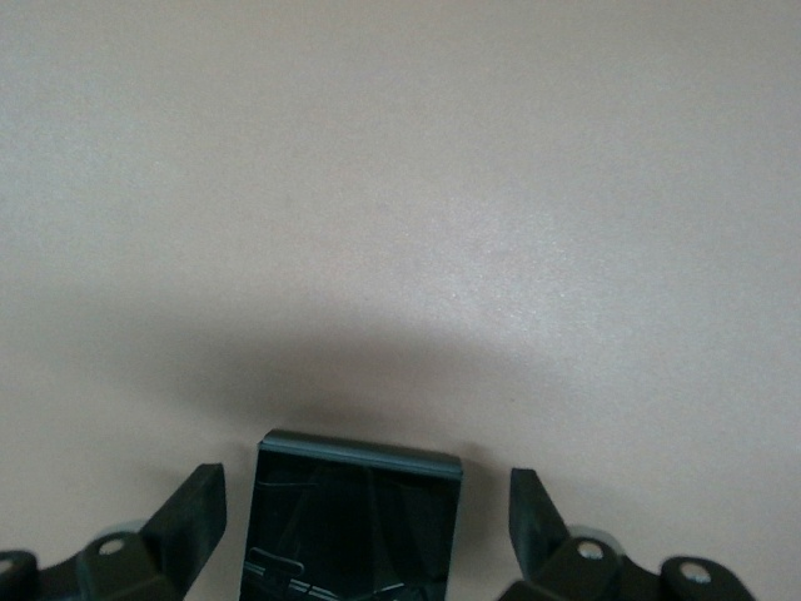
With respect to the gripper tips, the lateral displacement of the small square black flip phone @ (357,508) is 5 millimetres to the left.
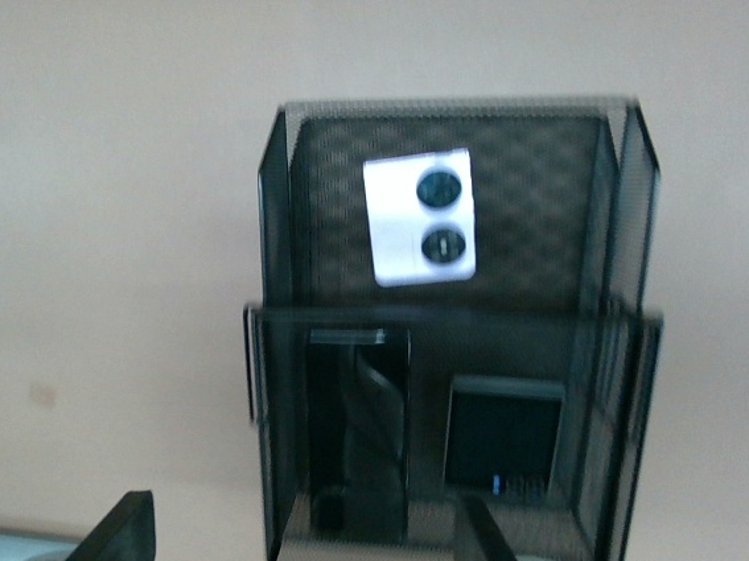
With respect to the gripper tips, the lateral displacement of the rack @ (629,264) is 200 millimetres to the right.
